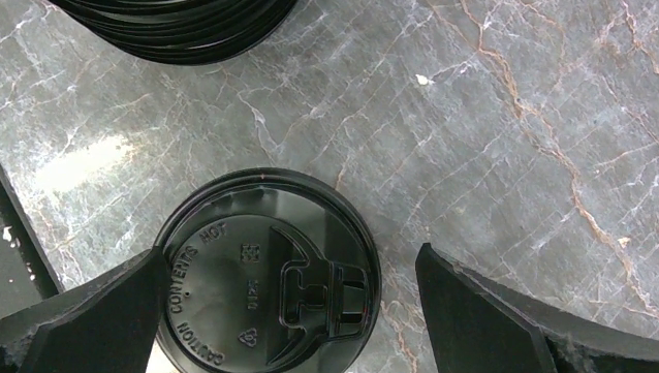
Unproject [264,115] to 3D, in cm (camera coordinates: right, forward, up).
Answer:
(-2.5, 17.0, 2.7)

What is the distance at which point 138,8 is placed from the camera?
9.9 centimetres

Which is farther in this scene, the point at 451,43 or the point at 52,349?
the point at 451,43

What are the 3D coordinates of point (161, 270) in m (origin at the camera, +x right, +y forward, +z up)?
(-0.054, 0.139, -0.027)

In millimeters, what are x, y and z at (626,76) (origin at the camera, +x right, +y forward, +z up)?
(118, 188, 43)

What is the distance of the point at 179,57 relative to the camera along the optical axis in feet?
0.458

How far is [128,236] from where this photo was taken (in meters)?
0.165

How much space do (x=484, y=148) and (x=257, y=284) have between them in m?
0.104

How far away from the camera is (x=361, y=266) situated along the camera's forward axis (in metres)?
0.153

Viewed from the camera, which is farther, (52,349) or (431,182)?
(431,182)

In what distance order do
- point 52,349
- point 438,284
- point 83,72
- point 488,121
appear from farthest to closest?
point 488,121
point 83,72
point 438,284
point 52,349

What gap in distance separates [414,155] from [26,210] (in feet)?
0.493

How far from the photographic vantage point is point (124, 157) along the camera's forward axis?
0.164 metres

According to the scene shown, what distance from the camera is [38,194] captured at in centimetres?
16.0

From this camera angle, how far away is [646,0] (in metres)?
0.189

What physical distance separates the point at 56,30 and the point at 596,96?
0.210m

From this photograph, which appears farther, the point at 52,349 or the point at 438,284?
the point at 438,284

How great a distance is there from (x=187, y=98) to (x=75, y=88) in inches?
1.64

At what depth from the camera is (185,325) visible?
0.470 feet

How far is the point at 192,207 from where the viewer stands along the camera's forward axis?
0.148m

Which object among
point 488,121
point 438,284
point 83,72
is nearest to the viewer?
point 438,284

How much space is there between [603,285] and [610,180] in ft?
0.142

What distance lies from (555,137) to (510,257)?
5.1cm
